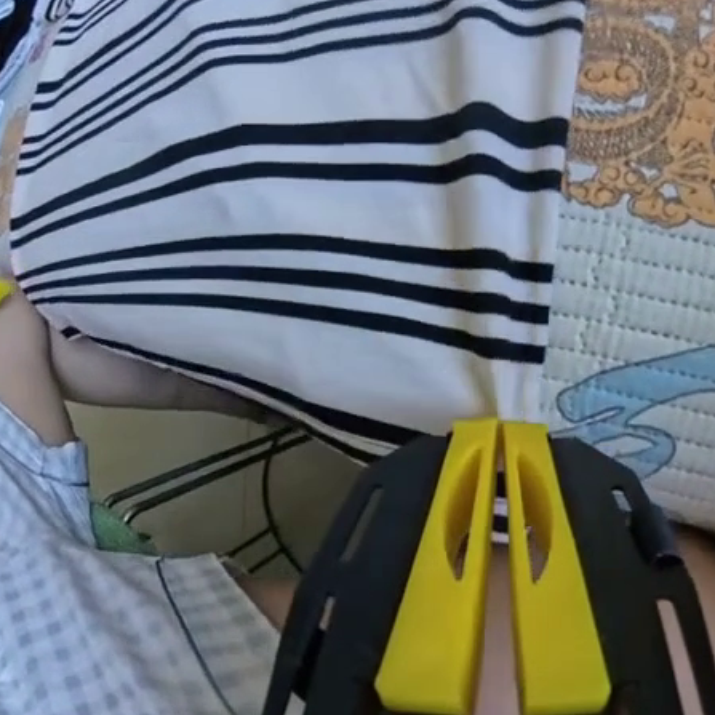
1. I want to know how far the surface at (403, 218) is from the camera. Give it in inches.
About 6.9 inches.
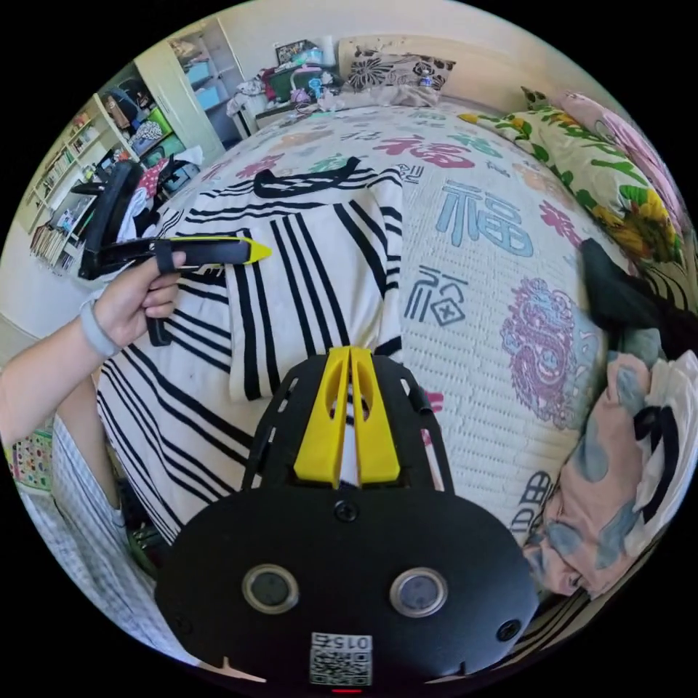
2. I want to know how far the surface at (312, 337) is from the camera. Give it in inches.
About 6.4 inches.
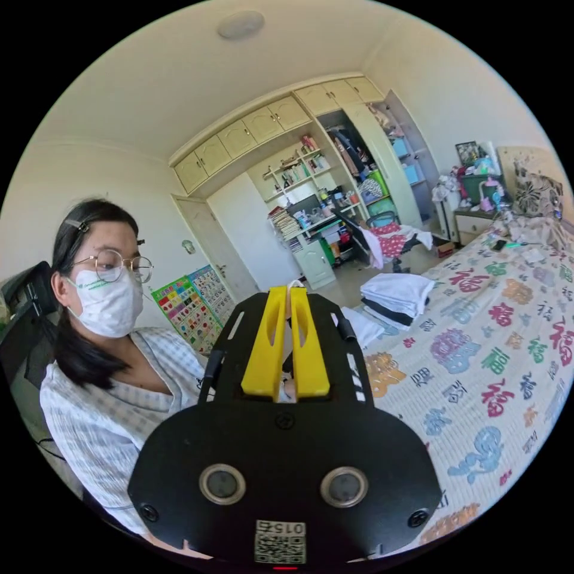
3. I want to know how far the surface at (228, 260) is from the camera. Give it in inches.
About 87.8 inches.
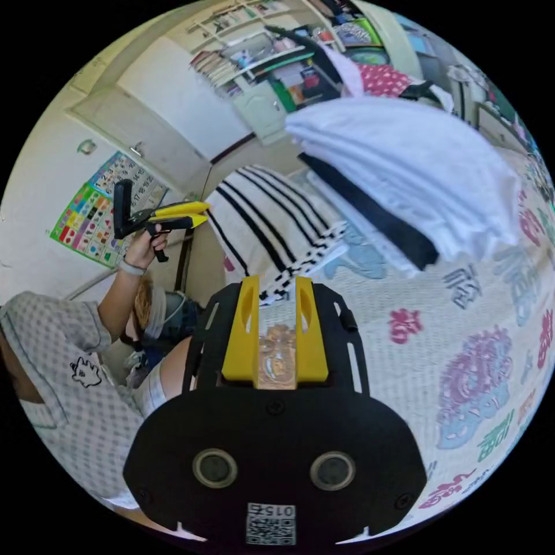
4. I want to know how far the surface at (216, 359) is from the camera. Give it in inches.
About 2.5 inches.
